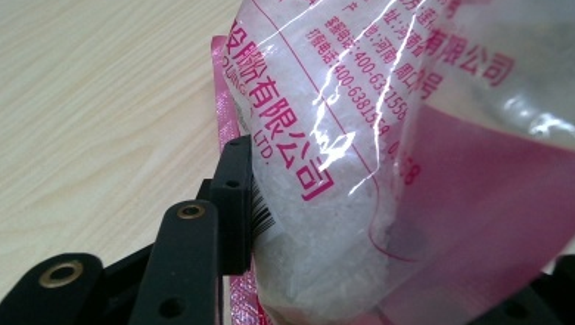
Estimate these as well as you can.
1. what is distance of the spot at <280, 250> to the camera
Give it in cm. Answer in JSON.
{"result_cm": 8.1}
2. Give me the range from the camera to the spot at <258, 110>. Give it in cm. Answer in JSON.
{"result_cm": 9.9}
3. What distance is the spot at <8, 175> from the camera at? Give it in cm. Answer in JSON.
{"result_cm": 16.8}
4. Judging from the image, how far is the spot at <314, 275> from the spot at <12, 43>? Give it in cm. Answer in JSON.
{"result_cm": 29.2}
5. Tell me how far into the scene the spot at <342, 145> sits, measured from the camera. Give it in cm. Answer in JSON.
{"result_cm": 8.5}
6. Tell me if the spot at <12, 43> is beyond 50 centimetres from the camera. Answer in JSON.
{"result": false}
